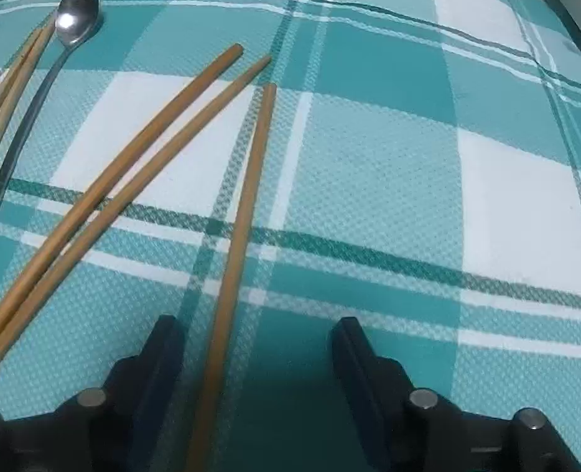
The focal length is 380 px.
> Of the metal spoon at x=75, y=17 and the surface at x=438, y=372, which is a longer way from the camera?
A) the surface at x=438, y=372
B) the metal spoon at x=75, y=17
B) the metal spoon at x=75, y=17
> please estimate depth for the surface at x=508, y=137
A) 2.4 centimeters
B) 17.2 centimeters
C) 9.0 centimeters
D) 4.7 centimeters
B) 17.2 centimeters
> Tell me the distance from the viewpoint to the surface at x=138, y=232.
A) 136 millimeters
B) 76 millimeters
A) 136 millimeters
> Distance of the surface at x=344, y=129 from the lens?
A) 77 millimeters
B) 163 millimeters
B) 163 millimeters
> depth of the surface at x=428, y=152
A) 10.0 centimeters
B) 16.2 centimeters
B) 16.2 centimeters
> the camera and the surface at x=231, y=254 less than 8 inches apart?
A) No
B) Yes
B) Yes
